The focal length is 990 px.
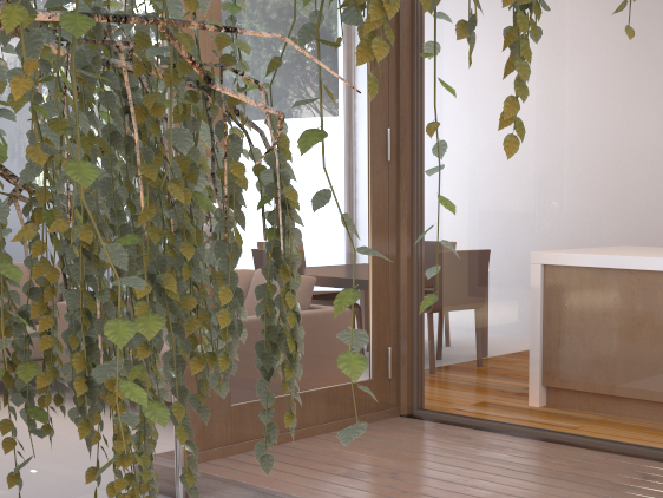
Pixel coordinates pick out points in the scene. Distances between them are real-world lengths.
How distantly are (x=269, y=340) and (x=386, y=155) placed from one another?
3415mm

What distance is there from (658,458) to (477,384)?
38.5 inches

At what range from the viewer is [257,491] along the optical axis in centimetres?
379

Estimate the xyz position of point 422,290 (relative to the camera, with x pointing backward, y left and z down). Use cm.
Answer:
(-474, -40, 19)

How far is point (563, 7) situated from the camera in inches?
160

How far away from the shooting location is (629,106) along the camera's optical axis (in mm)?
3821

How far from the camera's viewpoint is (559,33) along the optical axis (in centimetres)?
408

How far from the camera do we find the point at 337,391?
4.57 meters

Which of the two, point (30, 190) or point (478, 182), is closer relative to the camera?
point (30, 190)

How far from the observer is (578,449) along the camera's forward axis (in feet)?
13.0

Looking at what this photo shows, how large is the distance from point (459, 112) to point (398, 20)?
1.70ft

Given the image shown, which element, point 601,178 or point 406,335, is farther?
point 406,335

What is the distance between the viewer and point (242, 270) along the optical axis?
4.26 metres

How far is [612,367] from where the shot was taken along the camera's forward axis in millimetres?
3916

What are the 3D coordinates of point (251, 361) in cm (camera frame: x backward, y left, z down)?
(-430, 30, 46)

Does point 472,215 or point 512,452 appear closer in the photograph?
point 512,452

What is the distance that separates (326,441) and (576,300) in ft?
3.93

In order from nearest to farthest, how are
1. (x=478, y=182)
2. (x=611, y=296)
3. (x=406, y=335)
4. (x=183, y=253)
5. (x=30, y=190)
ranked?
(x=183, y=253)
(x=30, y=190)
(x=611, y=296)
(x=478, y=182)
(x=406, y=335)

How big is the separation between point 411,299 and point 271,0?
1.41 metres

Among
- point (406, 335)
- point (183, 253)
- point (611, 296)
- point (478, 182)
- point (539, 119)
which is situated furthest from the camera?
point (406, 335)

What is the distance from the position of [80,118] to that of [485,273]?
12.4 ft

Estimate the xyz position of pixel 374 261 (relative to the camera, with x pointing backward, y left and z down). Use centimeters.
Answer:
(-467, -18, 5)

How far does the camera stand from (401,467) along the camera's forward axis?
387cm
